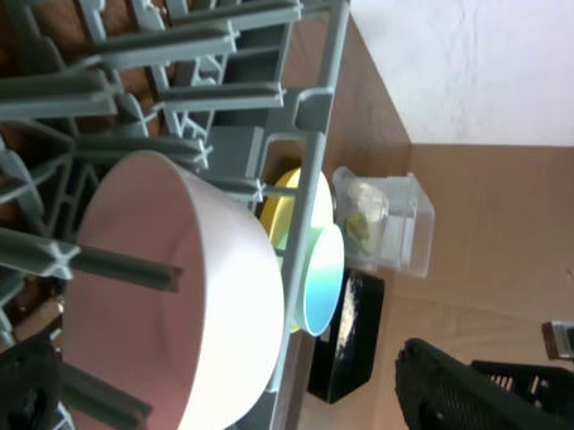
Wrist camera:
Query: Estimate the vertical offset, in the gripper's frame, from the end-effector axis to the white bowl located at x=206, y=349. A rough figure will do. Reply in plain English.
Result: Go 1 in down.
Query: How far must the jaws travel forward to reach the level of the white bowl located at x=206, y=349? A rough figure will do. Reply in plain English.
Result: Around 1 in forward.
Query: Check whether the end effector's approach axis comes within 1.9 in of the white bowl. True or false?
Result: True
